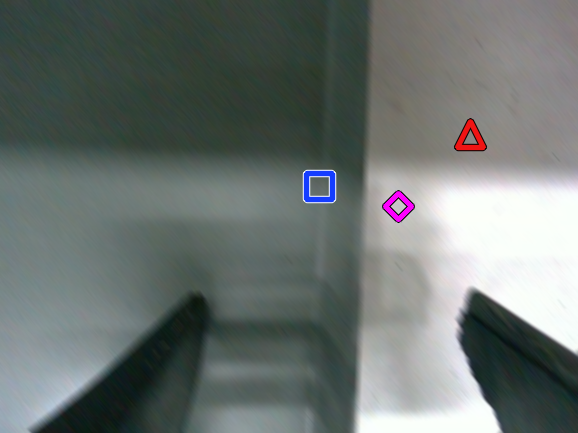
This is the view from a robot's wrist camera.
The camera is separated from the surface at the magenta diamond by 4.3 inches.
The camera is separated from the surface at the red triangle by 4.5 inches.
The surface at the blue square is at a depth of 4.2 inches.
